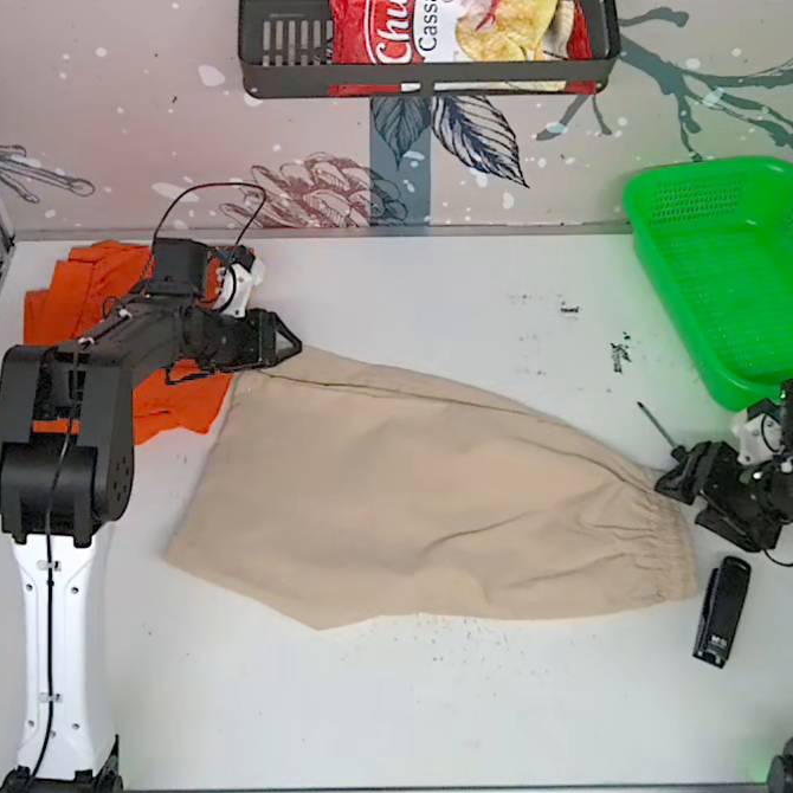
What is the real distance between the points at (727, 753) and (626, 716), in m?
0.093
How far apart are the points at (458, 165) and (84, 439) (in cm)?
73.0
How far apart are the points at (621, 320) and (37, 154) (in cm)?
82.5
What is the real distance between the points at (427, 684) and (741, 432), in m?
0.417
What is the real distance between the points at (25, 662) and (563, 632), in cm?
51.6
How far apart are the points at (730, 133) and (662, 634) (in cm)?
66.9
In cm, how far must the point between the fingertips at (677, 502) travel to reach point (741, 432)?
10.5
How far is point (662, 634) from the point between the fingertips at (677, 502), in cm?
14.9
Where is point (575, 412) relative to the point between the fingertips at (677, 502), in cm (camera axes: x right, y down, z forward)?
-8.8, -8.7, 10.0
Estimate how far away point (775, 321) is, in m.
1.127
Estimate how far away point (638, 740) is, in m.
0.812
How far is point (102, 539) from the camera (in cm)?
64.1
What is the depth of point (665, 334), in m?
1.126
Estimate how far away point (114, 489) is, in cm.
62.7
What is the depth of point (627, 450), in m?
0.994
